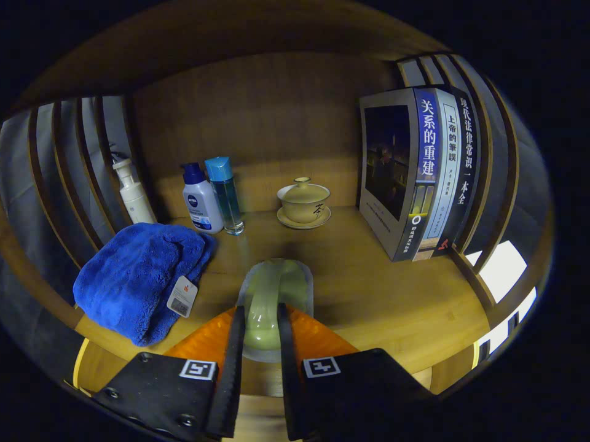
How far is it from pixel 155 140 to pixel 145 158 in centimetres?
5.1

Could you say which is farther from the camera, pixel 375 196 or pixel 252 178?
pixel 252 178

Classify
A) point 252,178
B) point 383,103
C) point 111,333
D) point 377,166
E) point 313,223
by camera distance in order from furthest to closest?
point 252,178 > point 313,223 > point 377,166 > point 383,103 > point 111,333

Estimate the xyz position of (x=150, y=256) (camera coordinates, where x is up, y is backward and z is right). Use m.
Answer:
(-0.040, -0.161, -0.144)

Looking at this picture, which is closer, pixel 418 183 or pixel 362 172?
pixel 418 183

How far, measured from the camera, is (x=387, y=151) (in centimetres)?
23.8

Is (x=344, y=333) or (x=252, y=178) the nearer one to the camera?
(x=344, y=333)

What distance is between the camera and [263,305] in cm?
13.0

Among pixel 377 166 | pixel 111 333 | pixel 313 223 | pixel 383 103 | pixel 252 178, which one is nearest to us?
pixel 111 333

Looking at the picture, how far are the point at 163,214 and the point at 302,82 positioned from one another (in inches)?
17.07

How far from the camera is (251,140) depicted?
1.063ft

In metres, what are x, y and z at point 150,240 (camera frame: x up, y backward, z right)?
(-0.023, -0.172, -0.151)

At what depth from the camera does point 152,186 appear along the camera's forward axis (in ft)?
1.162

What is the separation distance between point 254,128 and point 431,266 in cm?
37.4

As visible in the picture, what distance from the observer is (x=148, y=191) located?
344 millimetres

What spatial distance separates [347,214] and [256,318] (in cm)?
29.7

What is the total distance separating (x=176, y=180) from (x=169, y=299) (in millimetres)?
297

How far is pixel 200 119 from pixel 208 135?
42mm

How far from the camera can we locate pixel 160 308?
148 mm

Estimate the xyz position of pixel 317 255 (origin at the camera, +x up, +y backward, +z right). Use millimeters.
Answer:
(-53, -274, 32)

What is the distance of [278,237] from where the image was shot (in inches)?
12.50

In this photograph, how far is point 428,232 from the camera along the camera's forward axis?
8.58 inches

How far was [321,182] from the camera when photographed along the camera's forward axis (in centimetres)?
37.6
